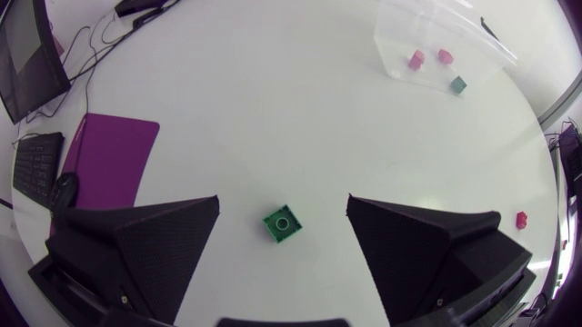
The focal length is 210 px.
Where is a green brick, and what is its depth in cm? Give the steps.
Position in the image: (282, 222)
Opposite edges: (269, 232), (294, 215)
Apparent span = √((294 − 269)² + (232 − 215)²) = 30 px
Actual span ≈ 3.4 cm
Distance = focal length × actual span ÷ apparent span = 210 × 3.4 ÷ 30 = 23.8 cm
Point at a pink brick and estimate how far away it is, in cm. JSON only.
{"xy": [416, 60], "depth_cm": 32.5}
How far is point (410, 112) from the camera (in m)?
0.29
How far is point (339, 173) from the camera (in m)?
0.25
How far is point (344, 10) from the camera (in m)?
0.42
